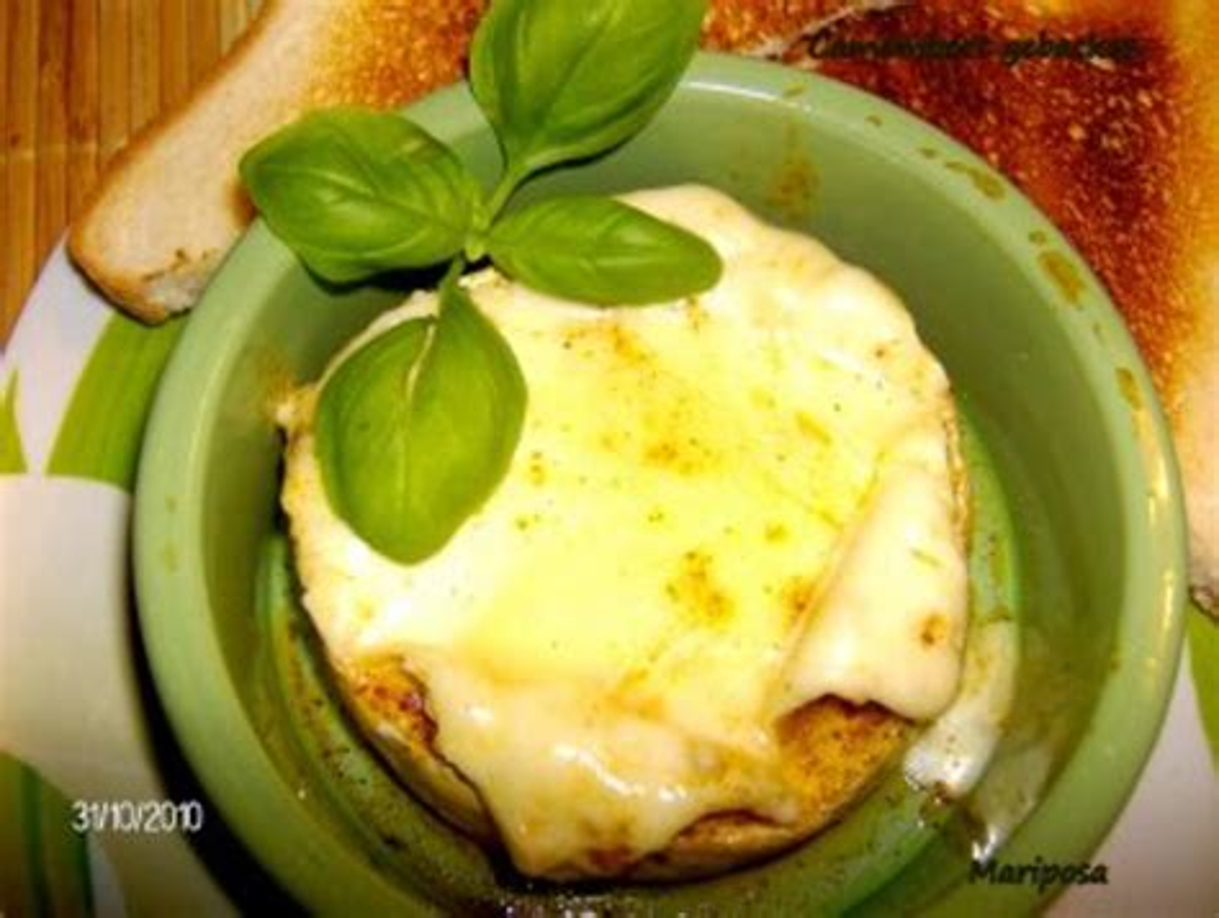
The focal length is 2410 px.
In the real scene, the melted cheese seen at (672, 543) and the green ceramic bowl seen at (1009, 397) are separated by 5.5 centimeters, point to point.
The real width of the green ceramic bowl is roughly 12.7 centimeters.
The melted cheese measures 7.5 centimeters across.
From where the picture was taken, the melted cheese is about 28.2 centimeters away.
